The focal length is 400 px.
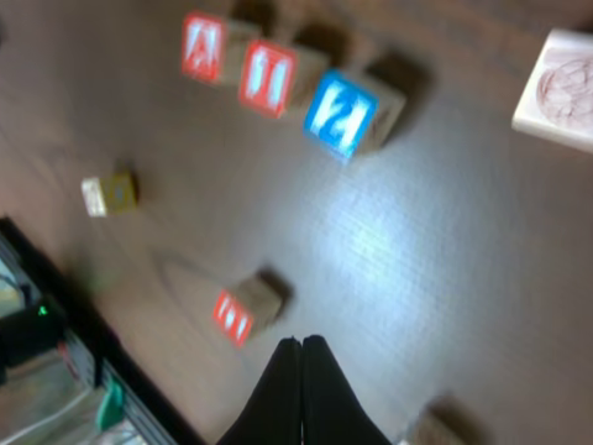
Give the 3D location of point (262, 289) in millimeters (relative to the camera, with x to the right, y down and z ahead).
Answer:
(-23, 46, 276)

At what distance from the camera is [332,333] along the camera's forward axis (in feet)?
0.83

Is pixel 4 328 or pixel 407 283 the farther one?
pixel 4 328

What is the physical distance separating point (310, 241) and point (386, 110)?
0.316 feet

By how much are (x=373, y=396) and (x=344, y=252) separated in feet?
0.31

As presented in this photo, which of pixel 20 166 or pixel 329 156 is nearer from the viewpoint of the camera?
pixel 329 156

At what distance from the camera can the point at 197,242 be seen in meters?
0.32

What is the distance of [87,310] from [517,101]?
1.650 ft

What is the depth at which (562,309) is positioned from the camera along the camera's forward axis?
0.560ft

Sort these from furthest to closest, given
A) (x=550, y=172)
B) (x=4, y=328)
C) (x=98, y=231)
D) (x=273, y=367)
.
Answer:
(x=4, y=328)
(x=98, y=231)
(x=550, y=172)
(x=273, y=367)

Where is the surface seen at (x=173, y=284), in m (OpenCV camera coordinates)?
(-0.108, 0.055, 0.353)

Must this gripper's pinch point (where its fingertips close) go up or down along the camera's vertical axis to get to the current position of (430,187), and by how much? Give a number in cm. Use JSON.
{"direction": "up", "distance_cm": 5.1}

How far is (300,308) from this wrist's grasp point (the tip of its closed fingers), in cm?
17.2

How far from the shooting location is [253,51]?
19.5 cm

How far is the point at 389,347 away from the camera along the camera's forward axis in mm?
230

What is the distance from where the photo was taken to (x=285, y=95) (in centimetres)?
19.1

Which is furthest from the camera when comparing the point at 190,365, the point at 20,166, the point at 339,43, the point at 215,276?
the point at 20,166

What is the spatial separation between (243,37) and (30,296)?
19.26 inches

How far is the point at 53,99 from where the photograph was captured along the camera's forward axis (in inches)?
15.75

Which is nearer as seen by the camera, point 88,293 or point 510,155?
point 510,155

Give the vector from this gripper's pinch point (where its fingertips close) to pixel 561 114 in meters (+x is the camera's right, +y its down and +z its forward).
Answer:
(0.087, -0.070, 0.034)

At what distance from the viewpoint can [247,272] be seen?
0.29 meters

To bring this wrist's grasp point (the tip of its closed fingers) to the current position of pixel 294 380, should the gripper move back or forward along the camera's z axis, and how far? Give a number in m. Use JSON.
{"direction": "back", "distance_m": 0.022}

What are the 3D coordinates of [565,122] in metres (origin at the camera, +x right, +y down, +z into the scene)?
(0.088, -0.032, 0.129)

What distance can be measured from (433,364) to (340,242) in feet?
0.27

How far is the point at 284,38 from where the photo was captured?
0.720ft

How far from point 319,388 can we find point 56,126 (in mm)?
444
